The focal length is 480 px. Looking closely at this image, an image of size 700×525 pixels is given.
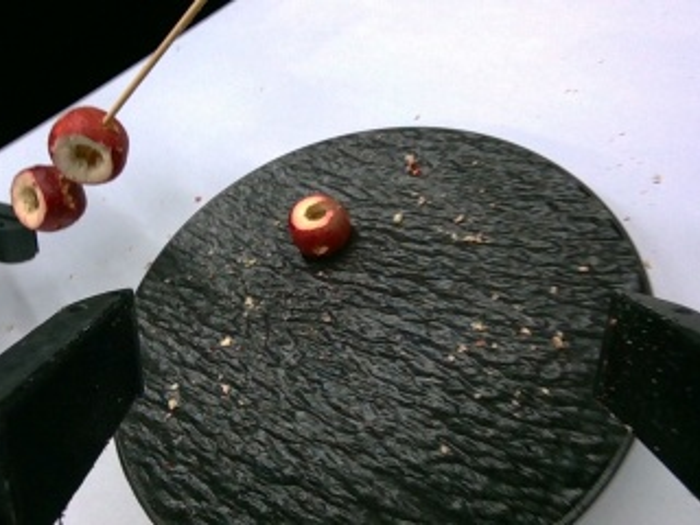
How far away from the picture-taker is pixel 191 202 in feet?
0.970

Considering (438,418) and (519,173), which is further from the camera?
(519,173)

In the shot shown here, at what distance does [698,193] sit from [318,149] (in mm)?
174

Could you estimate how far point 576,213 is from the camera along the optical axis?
0.622 feet

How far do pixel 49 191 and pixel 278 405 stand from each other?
0.447 ft

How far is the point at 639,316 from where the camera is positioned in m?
0.083

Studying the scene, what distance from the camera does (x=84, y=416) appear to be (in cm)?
7.0

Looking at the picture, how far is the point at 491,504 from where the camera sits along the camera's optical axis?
0.445 feet

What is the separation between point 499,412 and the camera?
0.157 metres

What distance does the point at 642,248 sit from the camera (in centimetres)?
19.6

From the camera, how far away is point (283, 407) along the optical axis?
17.9 centimetres

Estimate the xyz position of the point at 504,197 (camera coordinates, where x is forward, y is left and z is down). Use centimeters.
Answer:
(21.0, -6.6, -2.8)

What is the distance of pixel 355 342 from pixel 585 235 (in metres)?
0.096

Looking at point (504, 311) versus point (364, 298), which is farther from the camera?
point (364, 298)

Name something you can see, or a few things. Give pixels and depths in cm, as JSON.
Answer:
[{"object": "plate", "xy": [473, 418], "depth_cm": 15.8}]

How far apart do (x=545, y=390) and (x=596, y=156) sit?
132mm

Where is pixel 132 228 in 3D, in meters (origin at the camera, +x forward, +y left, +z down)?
(0.295, 0.139, -0.022)

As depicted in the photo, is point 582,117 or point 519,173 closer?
point 519,173
